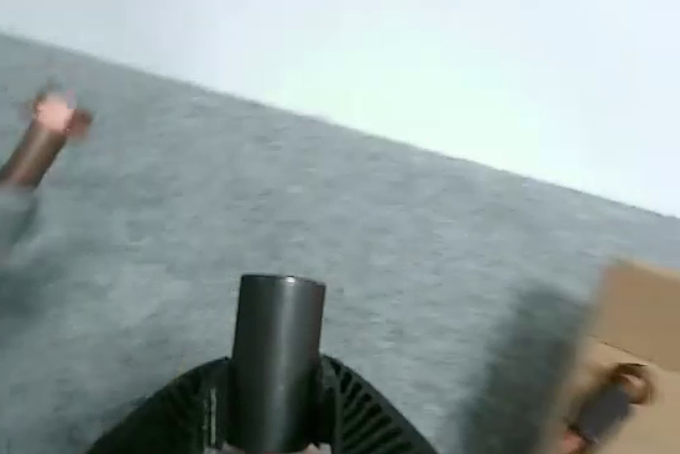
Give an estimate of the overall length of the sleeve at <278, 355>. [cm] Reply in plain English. The actual length of the sleeve at <278, 355> is close to 3.8 cm.
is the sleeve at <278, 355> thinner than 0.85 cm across No
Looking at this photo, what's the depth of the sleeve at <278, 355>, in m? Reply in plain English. The sleeve at <278, 355> sits 0.122 m from the camera.
